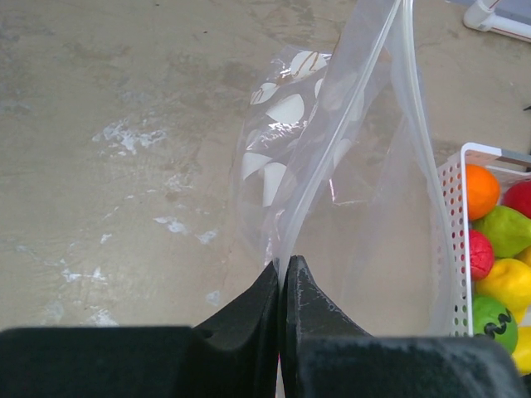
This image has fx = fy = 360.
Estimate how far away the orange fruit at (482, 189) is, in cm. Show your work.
Real span ~ 6.4 cm
Edges: (482, 167), (482, 216)
Span in pixels = 216 - 167 = 49 px
Distance = focal length * real span / span in pixels = 360 * 6.4 / 49 = 47.0 cm
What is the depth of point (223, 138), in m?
0.45
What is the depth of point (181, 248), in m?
0.40
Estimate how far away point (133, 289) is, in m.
0.38
